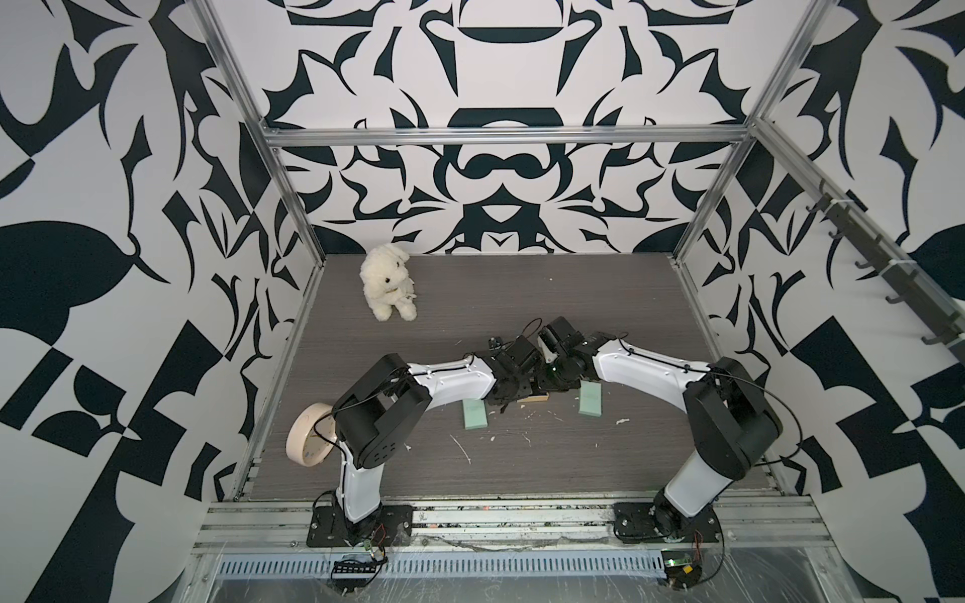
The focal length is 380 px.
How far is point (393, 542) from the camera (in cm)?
73.4
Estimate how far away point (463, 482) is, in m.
0.813
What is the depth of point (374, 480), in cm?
59.2
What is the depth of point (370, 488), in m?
0.598
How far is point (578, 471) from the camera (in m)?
0.828
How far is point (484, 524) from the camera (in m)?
0.768
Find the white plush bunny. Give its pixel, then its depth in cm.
(387, 284), 94.1 cm
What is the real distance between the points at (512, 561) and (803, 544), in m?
0.567
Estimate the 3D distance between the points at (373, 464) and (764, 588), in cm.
75.2
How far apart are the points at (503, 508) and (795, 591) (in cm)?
54.3
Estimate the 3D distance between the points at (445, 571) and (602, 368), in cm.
48.4
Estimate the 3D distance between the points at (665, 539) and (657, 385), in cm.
40.2
